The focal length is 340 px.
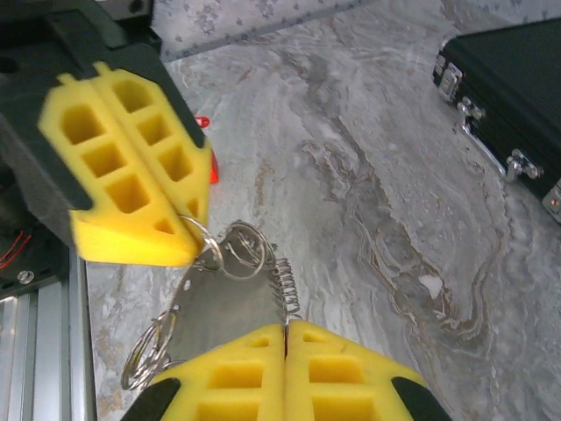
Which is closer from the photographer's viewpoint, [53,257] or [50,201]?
[50,201]

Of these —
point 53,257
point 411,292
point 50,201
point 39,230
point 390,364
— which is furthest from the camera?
point 39,230

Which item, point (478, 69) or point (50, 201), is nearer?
point (50, 201)

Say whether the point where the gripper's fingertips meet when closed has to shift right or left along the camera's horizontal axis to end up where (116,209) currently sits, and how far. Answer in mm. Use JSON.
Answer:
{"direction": "left", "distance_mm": 49}

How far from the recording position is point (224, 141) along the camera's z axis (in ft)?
1.457

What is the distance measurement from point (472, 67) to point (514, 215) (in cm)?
17.4

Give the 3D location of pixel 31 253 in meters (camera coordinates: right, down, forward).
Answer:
(-0.257, 0.044, 0.349)

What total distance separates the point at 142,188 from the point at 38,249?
1.068ft

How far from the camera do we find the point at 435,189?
0.364 m

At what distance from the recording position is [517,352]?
0.855 feet

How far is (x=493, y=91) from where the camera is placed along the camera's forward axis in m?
0.358

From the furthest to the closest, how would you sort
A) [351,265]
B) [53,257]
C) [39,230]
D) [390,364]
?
[39,230] > [53,257] > [351,265] > [390,364]

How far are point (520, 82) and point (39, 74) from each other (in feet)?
1.378

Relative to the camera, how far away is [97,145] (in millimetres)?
99

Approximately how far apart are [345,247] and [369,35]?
426mm

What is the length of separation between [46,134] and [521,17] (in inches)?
28.92

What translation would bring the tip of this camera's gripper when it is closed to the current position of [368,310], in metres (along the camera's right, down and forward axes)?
(0.073, 0.049, 0.199)

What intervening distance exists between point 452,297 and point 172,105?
0.907ft

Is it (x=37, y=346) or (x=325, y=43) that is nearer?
(x=37, y=346)

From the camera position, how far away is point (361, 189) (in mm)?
374

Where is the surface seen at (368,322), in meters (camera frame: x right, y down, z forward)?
(0.073, 0.093, 0.285)

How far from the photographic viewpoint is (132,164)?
0.342 ft

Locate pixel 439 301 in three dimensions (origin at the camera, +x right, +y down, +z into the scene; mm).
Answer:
(135, 77, 291)

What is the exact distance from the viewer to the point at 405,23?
0.596m

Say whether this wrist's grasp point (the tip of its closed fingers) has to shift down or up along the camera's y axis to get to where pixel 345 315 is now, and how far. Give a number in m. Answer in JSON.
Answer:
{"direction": "down", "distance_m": 0.053}

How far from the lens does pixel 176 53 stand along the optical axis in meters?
0.620

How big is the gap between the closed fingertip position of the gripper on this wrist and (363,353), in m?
0.027
